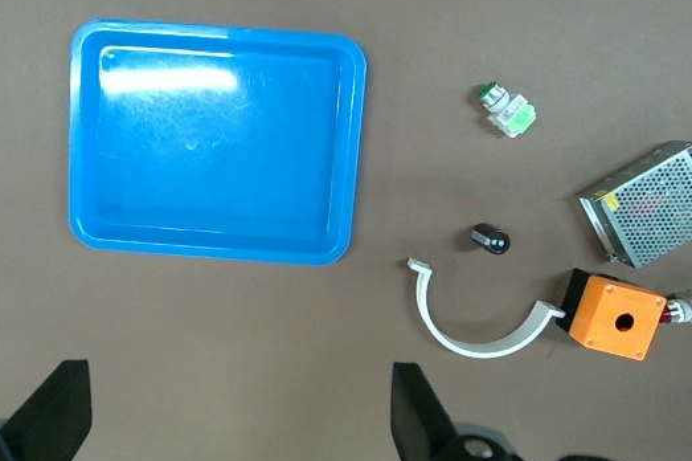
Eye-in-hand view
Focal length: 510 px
> What does the blue tray measure across? Roughly is fine. Tell me briefly.
338 mm, roughly.
